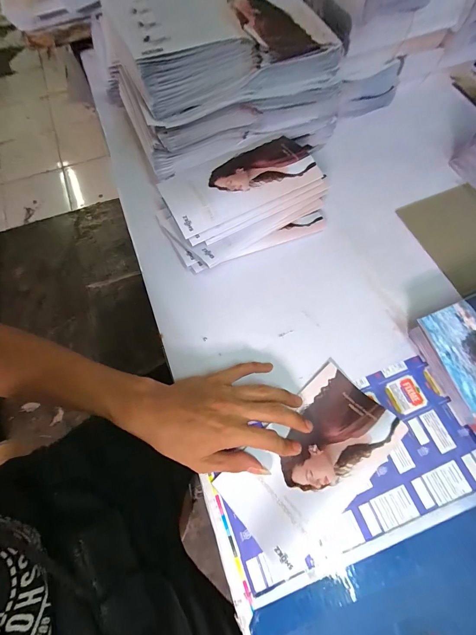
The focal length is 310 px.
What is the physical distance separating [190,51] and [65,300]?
1.299 m

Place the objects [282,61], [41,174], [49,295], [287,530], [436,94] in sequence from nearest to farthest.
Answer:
[287,530] → [282,61] → [436,94] → [49,295] → [41,174]

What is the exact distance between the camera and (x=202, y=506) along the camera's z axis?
0.972m

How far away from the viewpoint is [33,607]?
10.66 inches

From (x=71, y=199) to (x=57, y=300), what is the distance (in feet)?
2.056

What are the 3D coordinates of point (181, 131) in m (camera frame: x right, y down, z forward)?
(-0.063, -0.209, 0.345)

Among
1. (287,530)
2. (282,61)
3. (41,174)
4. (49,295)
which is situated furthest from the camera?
(41,174)

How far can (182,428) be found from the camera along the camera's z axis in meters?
0.281

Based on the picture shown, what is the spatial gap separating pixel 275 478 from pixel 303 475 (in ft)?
0.090

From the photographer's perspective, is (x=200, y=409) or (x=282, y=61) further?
(x=282, y=61)

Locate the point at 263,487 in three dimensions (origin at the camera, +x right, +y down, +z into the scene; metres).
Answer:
(0.025, 0.166, 0.301)

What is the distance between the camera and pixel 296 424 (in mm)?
297

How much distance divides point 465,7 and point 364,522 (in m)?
0.638

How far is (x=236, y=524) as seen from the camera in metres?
0.290

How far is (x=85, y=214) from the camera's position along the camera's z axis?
4.933ft

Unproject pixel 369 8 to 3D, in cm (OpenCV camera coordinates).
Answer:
(15.6, -36.5, 36.3)

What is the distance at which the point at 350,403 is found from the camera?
325mm

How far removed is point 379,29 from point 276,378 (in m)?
0.460

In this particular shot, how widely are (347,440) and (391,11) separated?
0.511 meters

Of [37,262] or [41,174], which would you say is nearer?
[37,262]

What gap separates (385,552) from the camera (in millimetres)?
279

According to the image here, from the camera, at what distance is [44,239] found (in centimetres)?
147.0
